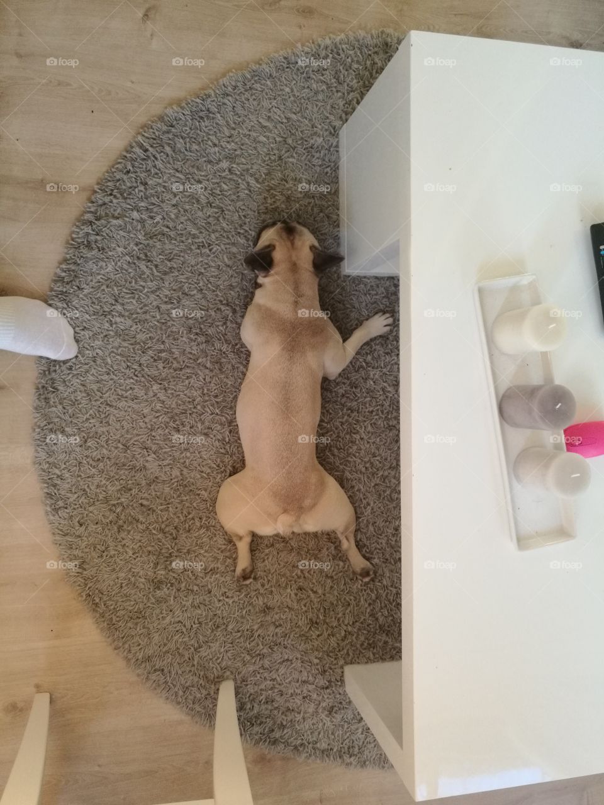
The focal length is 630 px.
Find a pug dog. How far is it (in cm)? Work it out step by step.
Pixel: (290, 401)
Opposite edges: (248, 581), (296, 224)
Span in the image = sqrt((296 - 248)**2 + (581 - 224)**2) = 360 px
Physical span ~ 59.9 cm
Depth = focal length * physical span / span in the image = 630 * 59.9 / 360 = 104.8 cm
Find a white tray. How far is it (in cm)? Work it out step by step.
Pixel: (512, 440)
Opposite edges: (500, 281), (538, 546)
Span in the image = sqrt((538 - 500)**2 + (546 - 281)**2) = 268 px
Physical span ~ 33.7 cm
Depth = focal length * physical span / span in the image = 630 * 33.7 / 268 = 79.2 cm
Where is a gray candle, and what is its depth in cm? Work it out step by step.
Pixel: (538, 407)
Opposite edges: (499, 405), (576, 407)
Span in the image = sqrt((576 - 499)**2 + (407 - 405)**2) = 77 px
Physical span ~ 9.1 cm
Depth = focal length * physical span / span in the image = 630 * 9.1 / 77 = 74.5 cm
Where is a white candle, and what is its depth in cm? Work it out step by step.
Pixel: (552, 471)
Opposite edges: (514, 463), (589, 479)
Span in the image = sqrt((589 - 514)**2 + (479 - 463)**2) = 77 px
Physical span ~ 9.2 cm
Depth = focal length * physical span / span in the image = 630 * 9.2 / 77 = 75.3 cm
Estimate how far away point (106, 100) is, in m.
1.164
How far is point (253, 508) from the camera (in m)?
1.044
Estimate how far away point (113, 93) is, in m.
1.166
